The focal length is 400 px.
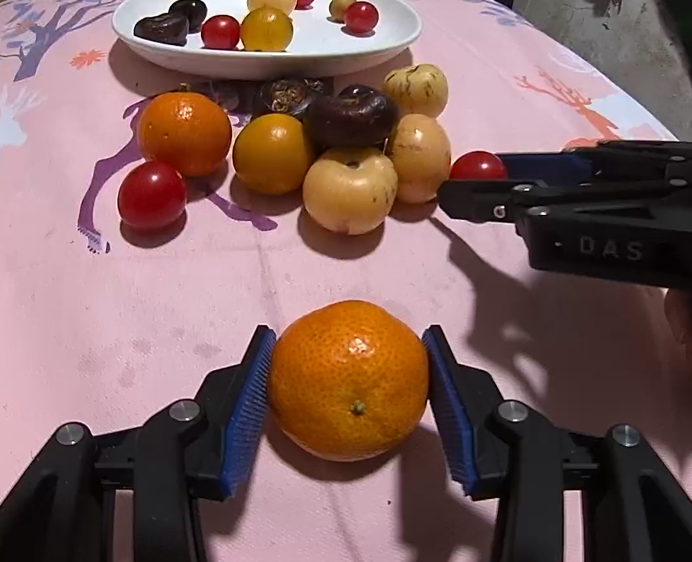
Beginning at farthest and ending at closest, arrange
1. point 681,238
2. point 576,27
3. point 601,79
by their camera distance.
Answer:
1. point 576,27
2. point 601,79
3. point 681,238

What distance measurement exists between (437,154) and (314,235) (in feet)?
0.219

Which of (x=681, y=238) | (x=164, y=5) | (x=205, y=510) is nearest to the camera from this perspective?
(x=681, y=238)

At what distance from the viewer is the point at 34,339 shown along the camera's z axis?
116mm

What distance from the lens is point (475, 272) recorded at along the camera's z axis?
17.3 cm

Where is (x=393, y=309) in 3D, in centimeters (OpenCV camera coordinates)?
(1.9, 1.1, 15.6)

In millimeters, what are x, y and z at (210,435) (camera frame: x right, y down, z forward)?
(-28, 33, 74)

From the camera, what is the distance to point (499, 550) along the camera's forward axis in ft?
0.162

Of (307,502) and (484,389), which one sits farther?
(307,502)

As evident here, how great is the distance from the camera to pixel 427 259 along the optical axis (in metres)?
0.173

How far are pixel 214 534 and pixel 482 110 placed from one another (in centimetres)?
29.7

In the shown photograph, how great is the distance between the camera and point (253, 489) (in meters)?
0.109

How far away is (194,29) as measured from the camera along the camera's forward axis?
0.848 ft

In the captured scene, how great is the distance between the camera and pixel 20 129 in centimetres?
17.8

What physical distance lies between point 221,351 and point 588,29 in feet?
5.769

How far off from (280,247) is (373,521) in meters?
0.113

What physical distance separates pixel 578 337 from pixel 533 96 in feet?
0.789

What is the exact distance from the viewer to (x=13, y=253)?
0.437 ft

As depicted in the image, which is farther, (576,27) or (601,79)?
(576,27)

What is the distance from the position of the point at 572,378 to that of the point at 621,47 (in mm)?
1597

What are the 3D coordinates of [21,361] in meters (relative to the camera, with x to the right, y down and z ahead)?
(-0.122, 0.035, 0.110)

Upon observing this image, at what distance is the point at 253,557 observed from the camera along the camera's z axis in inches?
3.76

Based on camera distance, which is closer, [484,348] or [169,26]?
[484,348]
